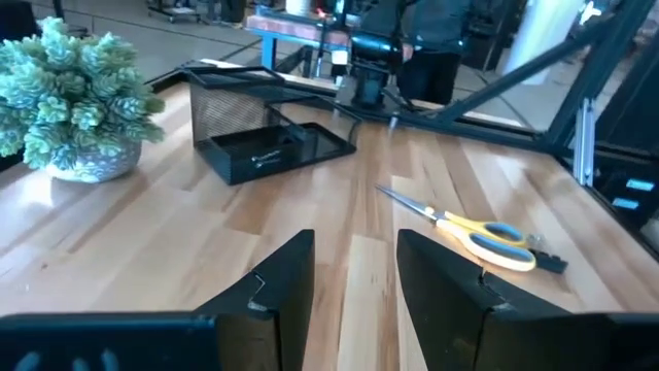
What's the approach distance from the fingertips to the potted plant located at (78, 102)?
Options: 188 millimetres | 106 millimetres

188 millimetres

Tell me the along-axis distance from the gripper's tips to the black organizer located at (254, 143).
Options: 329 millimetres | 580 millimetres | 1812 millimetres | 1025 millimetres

329 millimetres

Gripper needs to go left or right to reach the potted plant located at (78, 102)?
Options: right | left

left

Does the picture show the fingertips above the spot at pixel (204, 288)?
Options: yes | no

yes

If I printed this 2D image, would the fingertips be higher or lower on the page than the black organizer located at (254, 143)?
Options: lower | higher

lower

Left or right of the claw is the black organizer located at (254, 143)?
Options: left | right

left

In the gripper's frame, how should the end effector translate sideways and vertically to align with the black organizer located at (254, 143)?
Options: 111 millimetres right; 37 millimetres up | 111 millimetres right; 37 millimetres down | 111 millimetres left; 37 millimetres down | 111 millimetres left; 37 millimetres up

111 millimetres left; 37 millimetres down

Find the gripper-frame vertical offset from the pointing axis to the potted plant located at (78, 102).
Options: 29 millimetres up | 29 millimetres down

29 millimetres up

